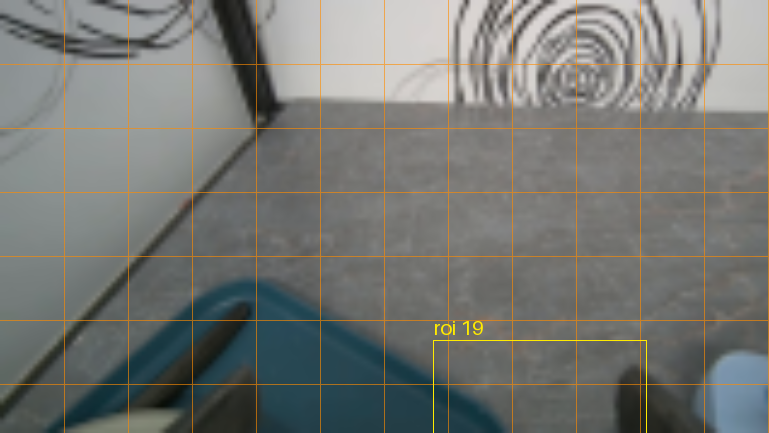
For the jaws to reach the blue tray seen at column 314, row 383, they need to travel 71mm left, 108mm down and 73mm forward.
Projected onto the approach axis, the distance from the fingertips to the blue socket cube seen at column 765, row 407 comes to 43mm.
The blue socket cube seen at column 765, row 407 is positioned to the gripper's right.
